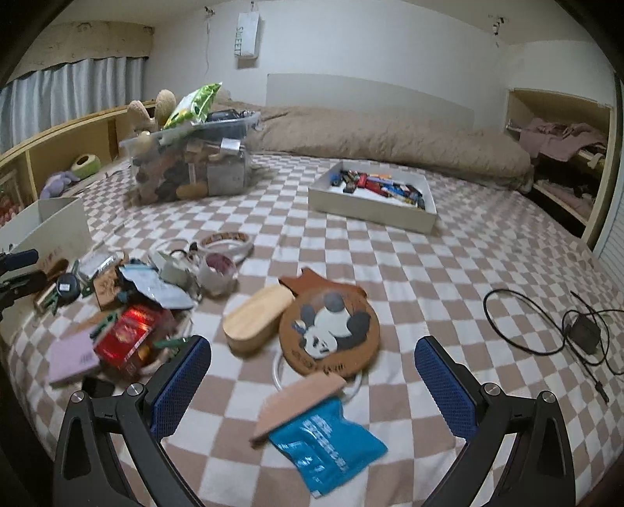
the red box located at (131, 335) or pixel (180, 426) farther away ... the red box located at (131, 335)
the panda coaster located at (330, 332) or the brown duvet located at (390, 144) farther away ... the brown duvet
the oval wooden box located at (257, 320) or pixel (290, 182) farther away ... pixel (290, 182)
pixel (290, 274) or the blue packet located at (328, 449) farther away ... pixel (290, 274)
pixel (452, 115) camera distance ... 97.0 cm
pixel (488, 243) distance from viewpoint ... 43.0 cm
